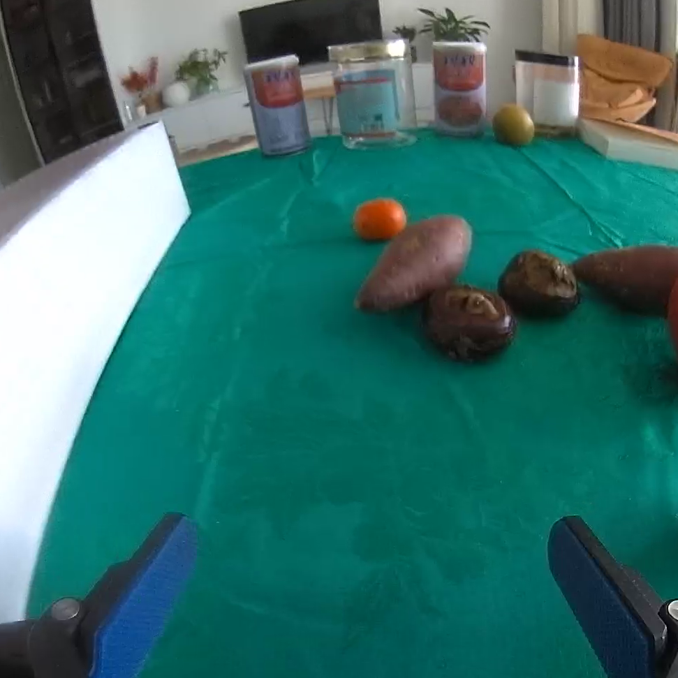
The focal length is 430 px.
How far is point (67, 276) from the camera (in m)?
0.196
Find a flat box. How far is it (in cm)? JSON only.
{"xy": [649, 142], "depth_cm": 37.4}
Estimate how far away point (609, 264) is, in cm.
19.7
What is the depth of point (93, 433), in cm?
18.4
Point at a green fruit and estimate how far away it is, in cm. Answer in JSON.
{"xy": [514, 122], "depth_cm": 38.9}
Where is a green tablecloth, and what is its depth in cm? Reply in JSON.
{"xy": [376, 464], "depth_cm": 16.1}
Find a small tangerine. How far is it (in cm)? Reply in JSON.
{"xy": [378, 218], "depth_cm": 25.7}
